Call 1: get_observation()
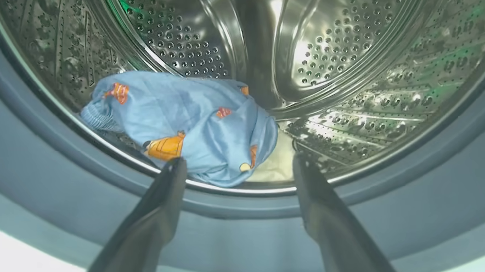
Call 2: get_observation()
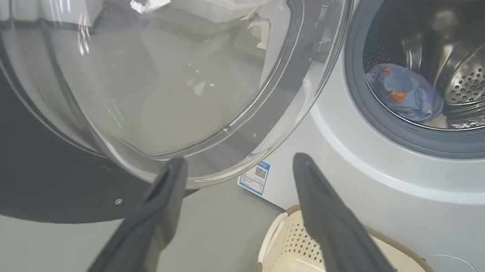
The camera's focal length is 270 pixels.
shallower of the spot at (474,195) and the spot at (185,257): The spot at (474,195)
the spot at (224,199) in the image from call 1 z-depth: 0.206 m
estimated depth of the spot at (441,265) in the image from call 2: 0.503 m
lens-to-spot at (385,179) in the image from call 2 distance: 0.475 m
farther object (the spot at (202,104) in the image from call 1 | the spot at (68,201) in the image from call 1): The spot at (202,104) in the image from call 1
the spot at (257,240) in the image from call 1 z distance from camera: 0.185 m
